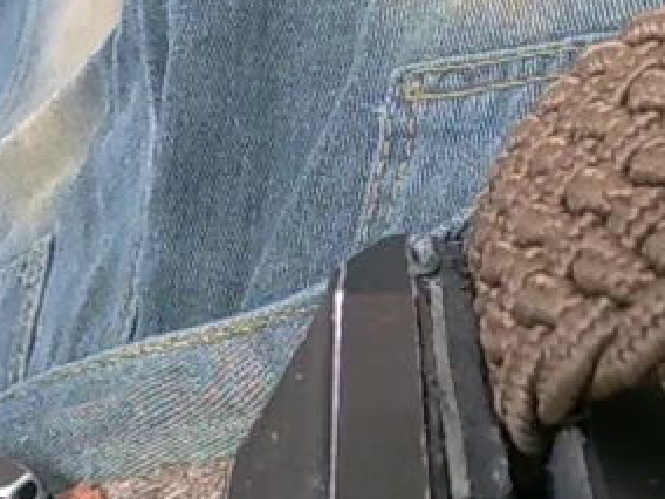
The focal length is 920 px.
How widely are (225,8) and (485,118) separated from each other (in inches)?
3.09

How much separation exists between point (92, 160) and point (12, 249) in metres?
0.06

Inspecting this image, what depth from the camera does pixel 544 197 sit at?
6.8cm

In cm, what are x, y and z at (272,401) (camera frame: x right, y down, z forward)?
(-0.4, 1.1, 6.9)

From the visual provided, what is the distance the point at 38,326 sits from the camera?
0.28m

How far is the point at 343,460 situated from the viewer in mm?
62

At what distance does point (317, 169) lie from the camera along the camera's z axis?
0.18 meters

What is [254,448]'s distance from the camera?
0.07 meters

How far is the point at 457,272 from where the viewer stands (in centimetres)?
7.8

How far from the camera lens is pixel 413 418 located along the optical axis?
0.06 m

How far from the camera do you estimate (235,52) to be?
0.20 metres

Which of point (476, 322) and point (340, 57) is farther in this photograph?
point (340, 57)

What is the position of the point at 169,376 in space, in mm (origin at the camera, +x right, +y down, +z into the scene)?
(-26, 21, 153)

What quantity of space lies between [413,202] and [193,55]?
0.240 ft

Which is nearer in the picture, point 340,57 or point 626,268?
point 626,268

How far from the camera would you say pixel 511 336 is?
66 millimetres

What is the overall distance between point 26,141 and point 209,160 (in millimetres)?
161

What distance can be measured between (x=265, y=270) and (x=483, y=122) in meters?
0.05

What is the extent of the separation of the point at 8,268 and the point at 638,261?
0.966 ft

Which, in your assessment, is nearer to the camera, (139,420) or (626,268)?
(626,268)

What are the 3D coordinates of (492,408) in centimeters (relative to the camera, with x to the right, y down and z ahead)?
(1.1, 1.1, 6.5)
